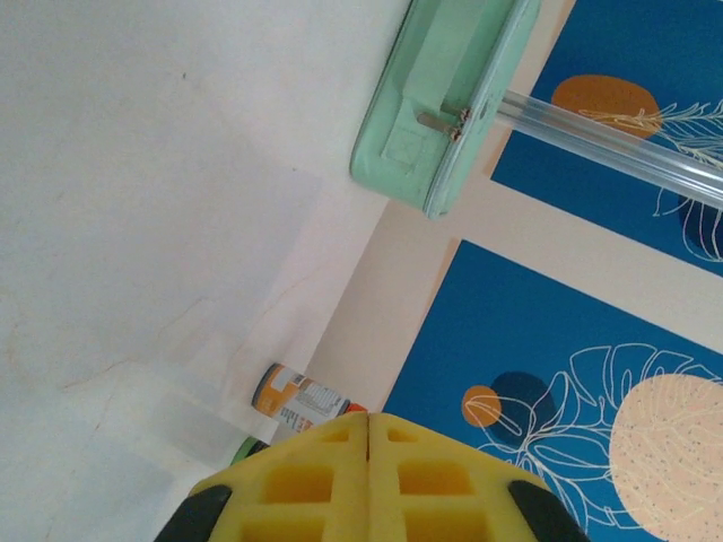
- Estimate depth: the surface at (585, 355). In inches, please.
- 26.8 inches
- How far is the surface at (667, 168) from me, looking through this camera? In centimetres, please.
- 68.8 centimetres
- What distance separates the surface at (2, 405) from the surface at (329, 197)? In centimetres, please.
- 28.1 centimetres
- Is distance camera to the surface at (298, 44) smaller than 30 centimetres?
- yes
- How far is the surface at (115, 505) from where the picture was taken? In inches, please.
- 10.4 inches
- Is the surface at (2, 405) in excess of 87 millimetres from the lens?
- yes
